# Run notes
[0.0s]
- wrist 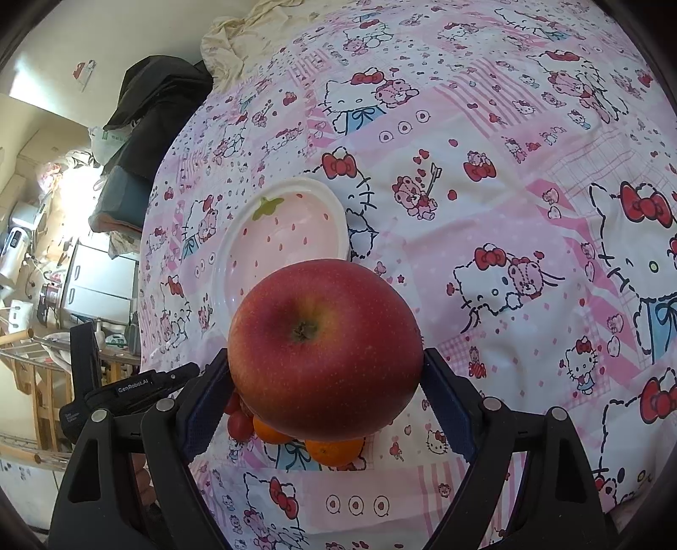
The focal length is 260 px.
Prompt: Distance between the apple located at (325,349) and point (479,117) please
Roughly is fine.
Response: Around 234 millimetres

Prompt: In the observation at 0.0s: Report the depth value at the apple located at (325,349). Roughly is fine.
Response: Around 83 millimetres

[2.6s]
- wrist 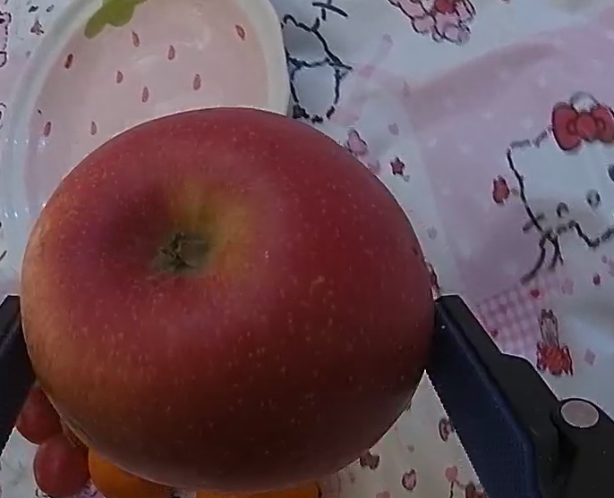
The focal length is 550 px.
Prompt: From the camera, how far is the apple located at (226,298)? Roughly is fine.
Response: Around 85 millimetres

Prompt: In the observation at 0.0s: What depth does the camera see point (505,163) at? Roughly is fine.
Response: Around 156 millimetres

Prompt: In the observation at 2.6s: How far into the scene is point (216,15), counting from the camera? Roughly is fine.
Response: Around 257 millimetres

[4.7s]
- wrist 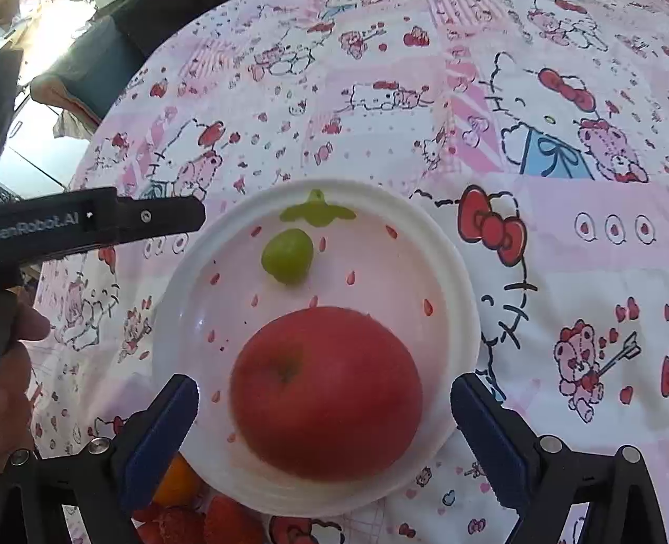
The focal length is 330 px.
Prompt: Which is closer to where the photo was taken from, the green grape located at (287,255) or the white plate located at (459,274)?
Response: The white plate

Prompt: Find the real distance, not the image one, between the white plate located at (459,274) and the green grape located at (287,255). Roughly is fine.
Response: Around 98 millimetres

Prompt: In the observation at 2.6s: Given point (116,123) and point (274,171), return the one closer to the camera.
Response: Point (274,171)

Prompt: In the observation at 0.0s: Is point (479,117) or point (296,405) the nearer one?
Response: Point (296,405)

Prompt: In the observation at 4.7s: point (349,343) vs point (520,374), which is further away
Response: Point (520,374)

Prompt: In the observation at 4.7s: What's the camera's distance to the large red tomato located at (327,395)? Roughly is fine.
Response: Around 104 millimetres

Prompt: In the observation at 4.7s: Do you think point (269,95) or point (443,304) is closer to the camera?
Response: Point (443,304)

